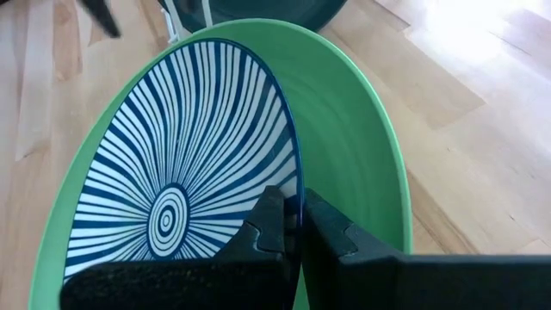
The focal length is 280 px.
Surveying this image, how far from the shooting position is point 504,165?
0.168 metres

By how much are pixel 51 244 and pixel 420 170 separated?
24.5 centimetres

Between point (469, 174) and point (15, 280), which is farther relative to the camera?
point (15, 280)

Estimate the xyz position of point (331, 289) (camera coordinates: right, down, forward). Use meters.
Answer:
(0.013, 0.031, 0.063)

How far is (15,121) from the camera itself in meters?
0.301

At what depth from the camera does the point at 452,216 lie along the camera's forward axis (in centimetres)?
16.2

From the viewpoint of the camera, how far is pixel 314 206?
0.286 ft

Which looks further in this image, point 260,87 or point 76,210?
point 76,210

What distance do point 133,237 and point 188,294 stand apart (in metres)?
0.165

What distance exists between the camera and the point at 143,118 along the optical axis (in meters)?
0.190

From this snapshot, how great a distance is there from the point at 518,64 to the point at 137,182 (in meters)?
0.278

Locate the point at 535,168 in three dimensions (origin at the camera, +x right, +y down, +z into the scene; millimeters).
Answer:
(154, 9, 164)

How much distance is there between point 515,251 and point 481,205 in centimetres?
2.7

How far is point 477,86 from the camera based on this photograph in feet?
0.646

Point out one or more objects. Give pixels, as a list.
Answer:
- green plate (362,155)

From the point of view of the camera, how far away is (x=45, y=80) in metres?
0.326

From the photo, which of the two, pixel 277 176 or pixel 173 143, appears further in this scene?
pixel 173 143

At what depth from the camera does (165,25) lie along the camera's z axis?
32.3 cm
